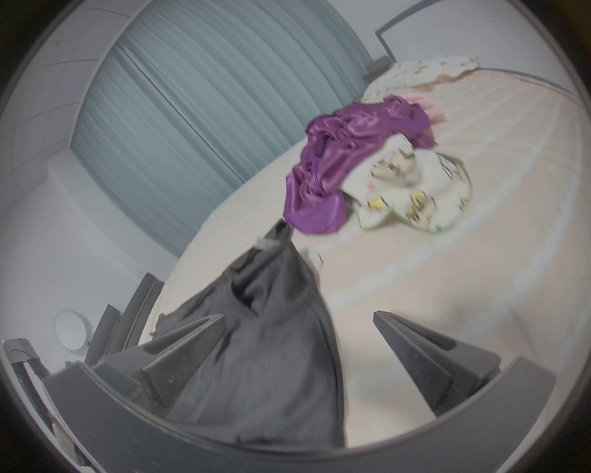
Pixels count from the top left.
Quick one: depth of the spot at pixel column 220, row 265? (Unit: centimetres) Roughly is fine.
38
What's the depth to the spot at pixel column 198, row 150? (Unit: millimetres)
1281
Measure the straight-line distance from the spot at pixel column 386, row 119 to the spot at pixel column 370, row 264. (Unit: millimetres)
223
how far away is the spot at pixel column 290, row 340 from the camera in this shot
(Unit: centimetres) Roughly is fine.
13
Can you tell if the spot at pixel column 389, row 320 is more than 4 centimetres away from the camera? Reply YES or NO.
YES
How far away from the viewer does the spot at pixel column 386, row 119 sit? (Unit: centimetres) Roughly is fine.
19
